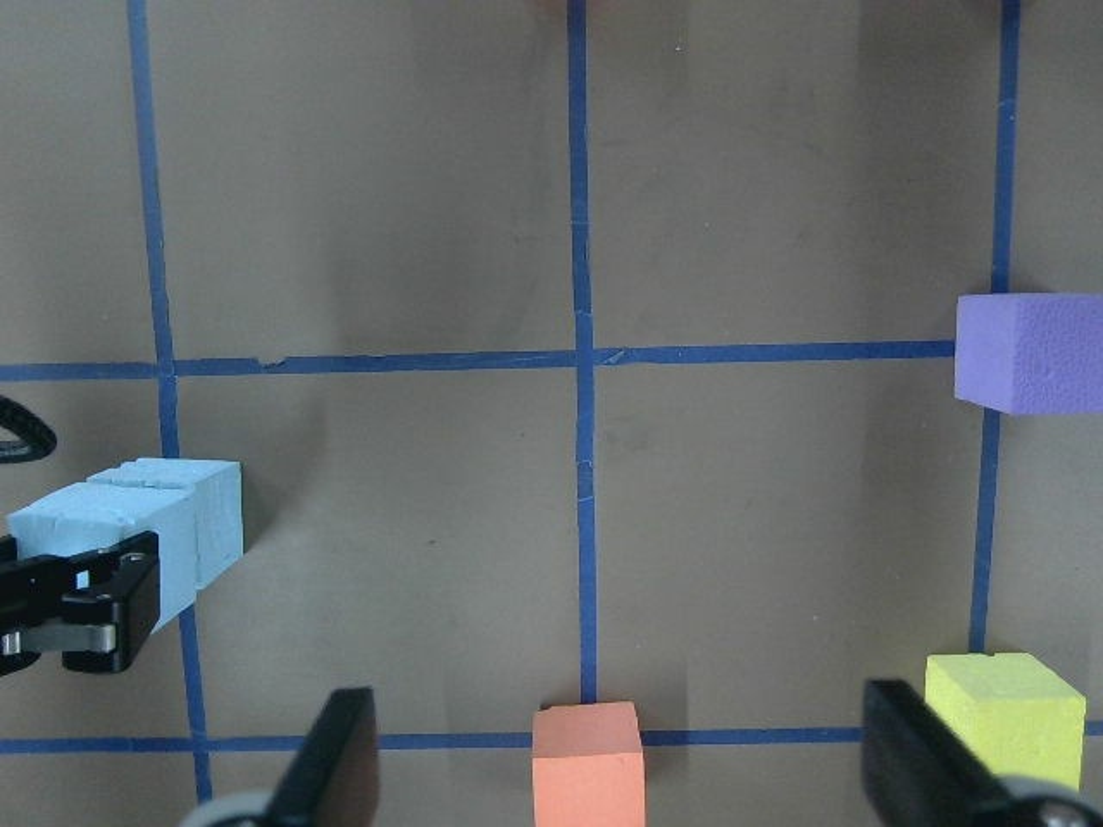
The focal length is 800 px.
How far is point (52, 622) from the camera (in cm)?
28.0
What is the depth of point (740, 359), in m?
0.46
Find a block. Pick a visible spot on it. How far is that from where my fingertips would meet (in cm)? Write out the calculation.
Where the fingertips would meet: at (613, 702), depth ≈ 16.0 cm
Block: at (588, 753), depth ≈ 44.2 cm
Forward = object depth - fingertip depth = 44.2 - 16.0 = 28.2 cm
Right of the fingertips ≈ 0.7 cm
Down from the fingertips ≈ 13.0 cm
Straight-line distance = √(forward² + right² + down²) = √(28.2² + 0.7² + 13.0²) = 31.1 cm
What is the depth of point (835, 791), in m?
0.50
